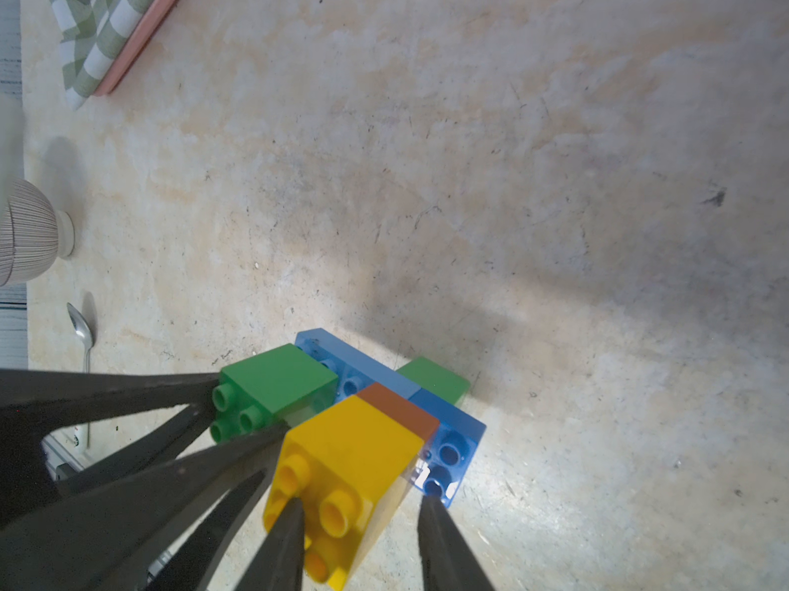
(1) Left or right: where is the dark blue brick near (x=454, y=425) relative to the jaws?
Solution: right
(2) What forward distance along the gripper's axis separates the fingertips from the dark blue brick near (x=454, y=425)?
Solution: approximately 0.033 m
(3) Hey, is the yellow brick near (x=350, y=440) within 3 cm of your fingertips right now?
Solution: yes
